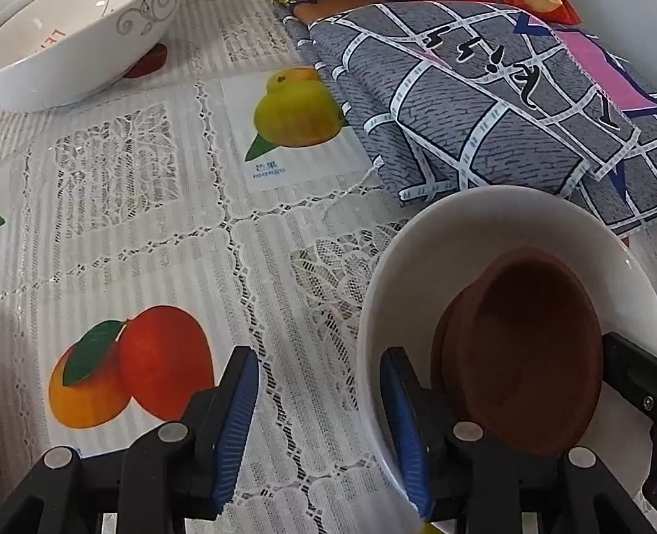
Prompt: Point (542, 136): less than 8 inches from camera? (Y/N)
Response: Y

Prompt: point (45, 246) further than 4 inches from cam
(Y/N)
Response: Y

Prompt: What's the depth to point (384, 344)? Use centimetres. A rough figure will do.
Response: 11 centimetres, roughly.

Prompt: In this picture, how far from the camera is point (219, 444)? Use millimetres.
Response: 76 millimetres from the camera.

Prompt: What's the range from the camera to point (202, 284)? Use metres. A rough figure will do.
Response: Estimated at 0.17 metres.

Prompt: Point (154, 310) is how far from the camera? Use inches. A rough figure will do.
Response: Roughly 6 inches.

